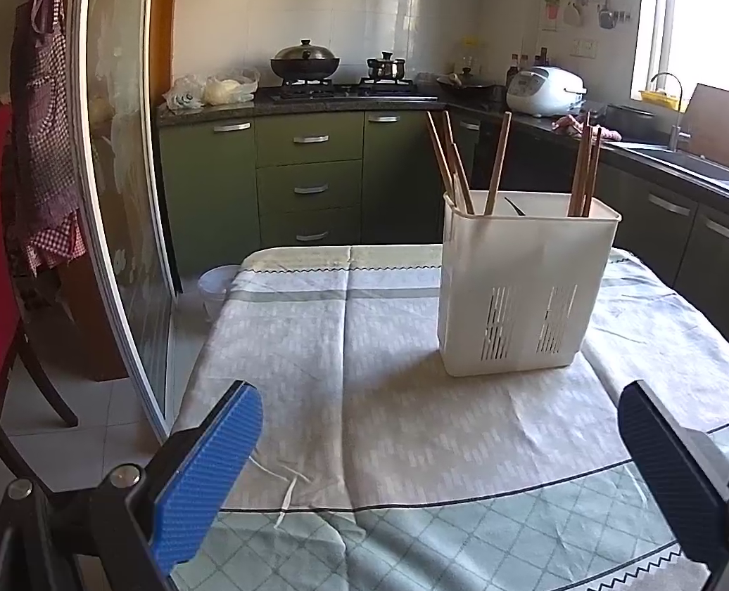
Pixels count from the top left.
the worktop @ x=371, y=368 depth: 0.40 m
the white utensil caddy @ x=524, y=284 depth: 0.33 m
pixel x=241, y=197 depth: 1.73 m
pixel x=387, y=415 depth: 0.34 m
